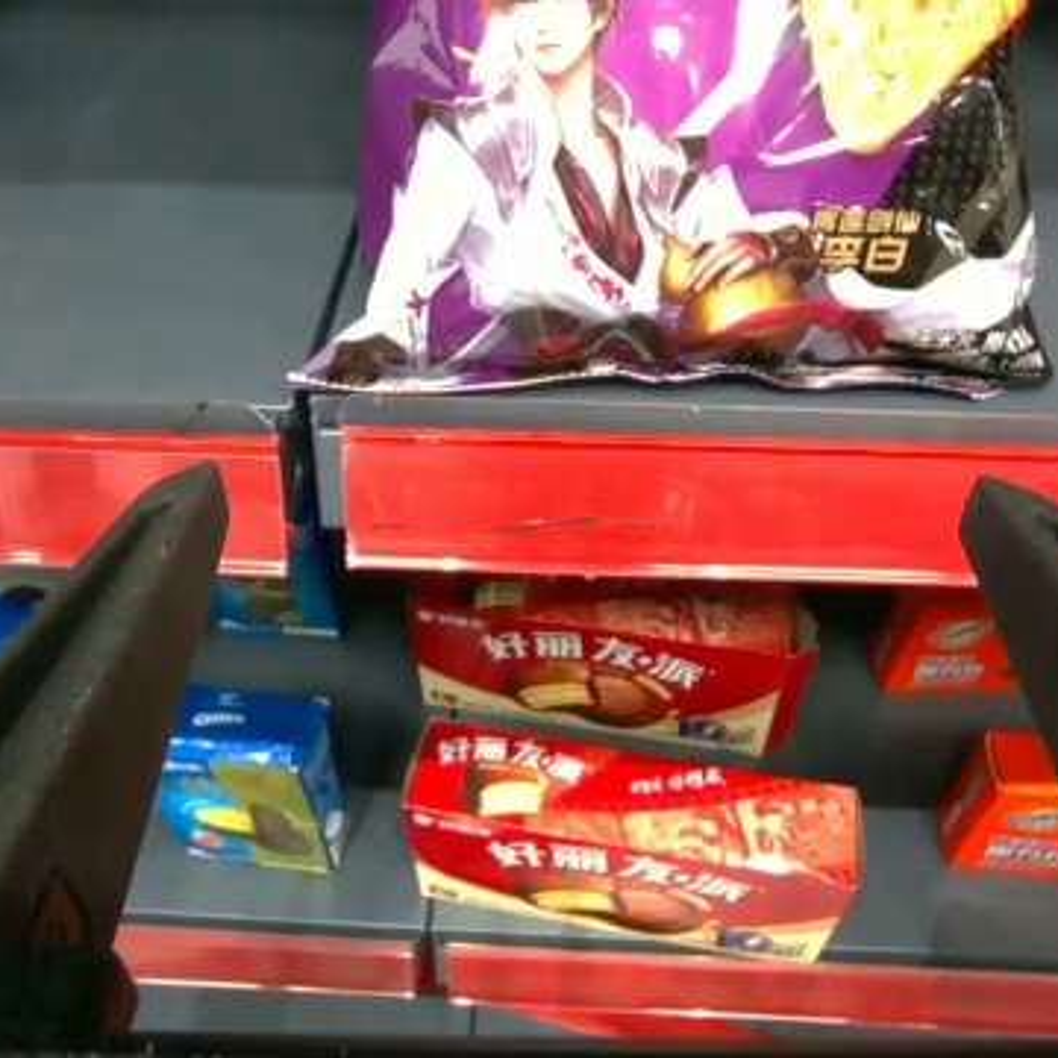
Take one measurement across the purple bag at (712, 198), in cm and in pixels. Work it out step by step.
Actual size ≈ 15.5 cm
Endpoints: (362, 198), (1027, 198)
Apparent size = 1027 - 362 = 665 px
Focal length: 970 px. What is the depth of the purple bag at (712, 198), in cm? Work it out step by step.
Depth = focal length * actual size / apparent size = 970 * 15.5 / 665 = 22.6 cm
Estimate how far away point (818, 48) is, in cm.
20.2
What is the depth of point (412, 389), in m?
0.24
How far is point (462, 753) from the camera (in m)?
0.50
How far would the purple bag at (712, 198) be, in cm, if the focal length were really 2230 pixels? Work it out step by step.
Depth = focal length * actual size / apparent size = 2230 * 15.5 / 665 = 52.0 cm
